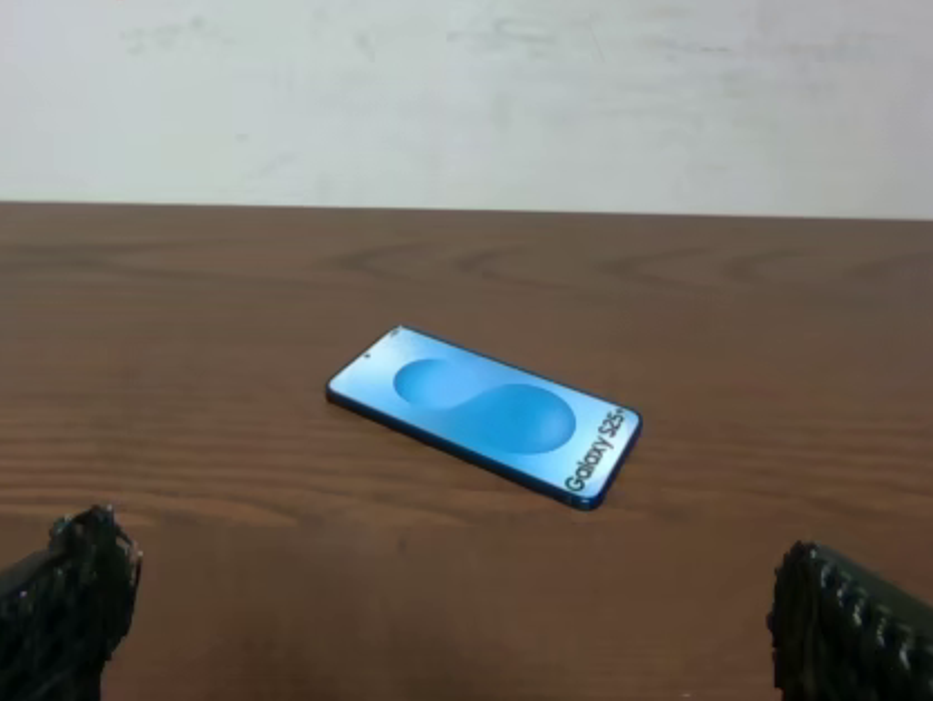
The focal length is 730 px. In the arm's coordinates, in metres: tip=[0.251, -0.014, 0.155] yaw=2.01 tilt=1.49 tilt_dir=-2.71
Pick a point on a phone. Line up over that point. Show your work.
Phone: pixel (539, 431)
Going straight down, the gripper lands: below the picture
Offset right in the picture ~ 0.052 m
Offset up in the picture ~ 0.224 m
Picture right, in the arm's axes = (cos(yaw), sin(yaw)) = (cos(2.01), sin(2.01)) = (-0.425, 0.905)
Picture up, in the arm's axes = (-sin(yaw), cos(yaw)) = (-0.905, -0.425)
Move = offset right * picture right + offset up * picture up = 0.052 * (-0.425, 0.905) + 0.224 * (-0.905, -0.425) = (-0.225, -0.048) m
Target = tip + move = (0.251, -0.014) + (-0.225, -0.048) = (0.026, -0.062) m
Length of the move = sqrt((-0.225)**2 + (-0.048)**2) = 0.230 m
Lined up already (within 0.02 m)? 0.230 >= 0.02, so no
